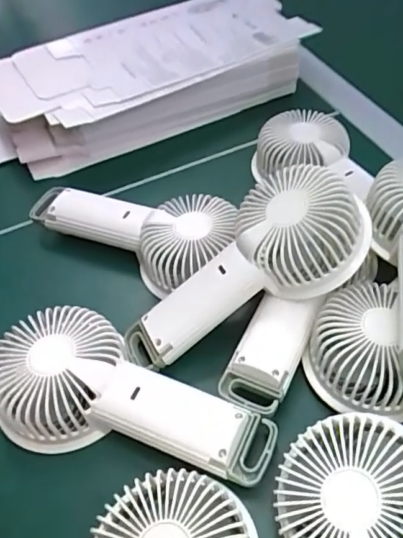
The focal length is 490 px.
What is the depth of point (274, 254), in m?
0.310
